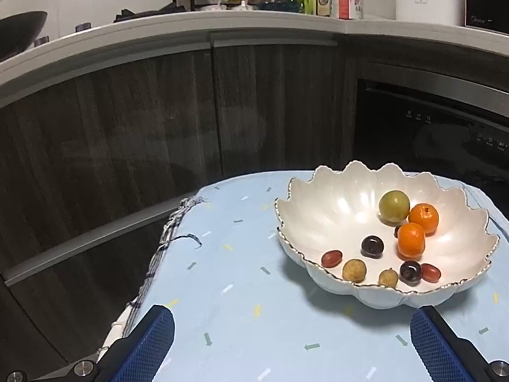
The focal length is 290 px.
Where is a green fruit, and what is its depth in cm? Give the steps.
Position in the image: (393, 204)
Endpoints: (393, 190), (396, 224)
Size in the image = sqrt((396 - 393)**2 + (224 - 190)**2) = 34 px
True size ~ 4.9 cm
Distance = focal length * true size / size in the image = 290 * 4.9 / 34 = 41.8 cm
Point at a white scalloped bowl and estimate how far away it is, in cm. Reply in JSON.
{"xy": [325, 212], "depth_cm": 42.8}
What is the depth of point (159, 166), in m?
0.541
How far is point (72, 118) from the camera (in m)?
0.379
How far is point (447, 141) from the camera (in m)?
0.576
